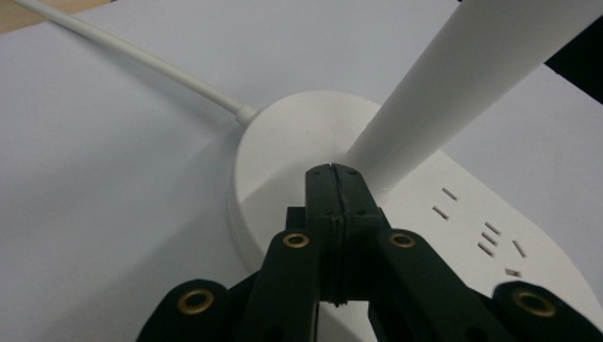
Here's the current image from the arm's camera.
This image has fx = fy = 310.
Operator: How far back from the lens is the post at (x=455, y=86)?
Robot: It's about 7.3 centimeters away.
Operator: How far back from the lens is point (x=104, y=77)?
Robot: It's about 15.4 centimeters away.
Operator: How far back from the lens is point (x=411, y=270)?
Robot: It's about 6.1 centimeters away.
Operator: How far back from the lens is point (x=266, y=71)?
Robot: It's about 18.8 centimeters away.
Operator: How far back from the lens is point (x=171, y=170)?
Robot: It's about 14.0 centimeters away.
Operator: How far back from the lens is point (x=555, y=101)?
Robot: It's about 26.9 centimeters away.
